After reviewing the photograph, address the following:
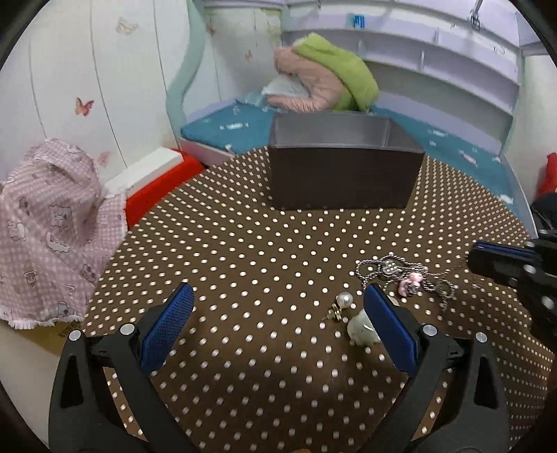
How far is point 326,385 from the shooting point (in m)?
0.100

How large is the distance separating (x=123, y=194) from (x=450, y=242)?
116.2 centimetres

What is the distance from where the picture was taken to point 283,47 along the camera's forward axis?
1045mm

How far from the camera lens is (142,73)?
805mm

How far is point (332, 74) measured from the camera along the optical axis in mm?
969

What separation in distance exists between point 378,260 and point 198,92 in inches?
58.65

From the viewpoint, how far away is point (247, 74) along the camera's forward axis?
53.53 inches

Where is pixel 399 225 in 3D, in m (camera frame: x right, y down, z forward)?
(0.117, 0.002, 0.184)

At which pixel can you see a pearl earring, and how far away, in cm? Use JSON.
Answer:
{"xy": [343, 301], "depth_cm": 13.2}

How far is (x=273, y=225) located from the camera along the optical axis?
0.195 m

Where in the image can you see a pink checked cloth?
(48,229)

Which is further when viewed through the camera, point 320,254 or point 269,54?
point 269,54

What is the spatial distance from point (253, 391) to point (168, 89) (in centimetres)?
145.4

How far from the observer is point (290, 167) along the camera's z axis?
0.565ft

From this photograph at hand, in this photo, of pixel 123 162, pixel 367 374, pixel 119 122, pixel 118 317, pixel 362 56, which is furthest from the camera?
pixel 362 56

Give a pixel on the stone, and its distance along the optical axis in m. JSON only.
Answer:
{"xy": [360, 329], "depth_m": 0.115}

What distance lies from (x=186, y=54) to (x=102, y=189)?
3.141ft

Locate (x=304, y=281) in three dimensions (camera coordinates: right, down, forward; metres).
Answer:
(0.019, 0.042, 0.153)

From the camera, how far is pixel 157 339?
0.215 feet

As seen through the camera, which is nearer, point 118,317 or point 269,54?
point 118,317
